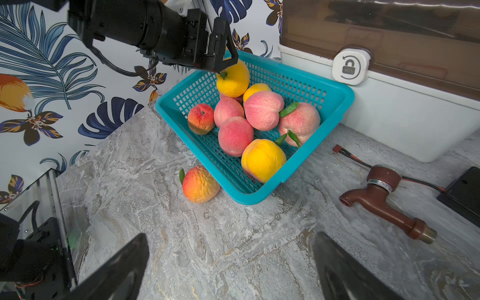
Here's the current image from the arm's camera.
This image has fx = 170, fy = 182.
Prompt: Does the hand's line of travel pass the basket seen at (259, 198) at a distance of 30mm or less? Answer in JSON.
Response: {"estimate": false}

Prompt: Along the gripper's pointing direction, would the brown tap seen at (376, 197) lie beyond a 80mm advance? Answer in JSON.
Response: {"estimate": true}

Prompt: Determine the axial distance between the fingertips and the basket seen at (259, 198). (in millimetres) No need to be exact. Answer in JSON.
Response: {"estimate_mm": 106}

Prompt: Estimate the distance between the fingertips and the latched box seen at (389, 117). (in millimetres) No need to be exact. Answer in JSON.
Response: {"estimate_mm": 325}

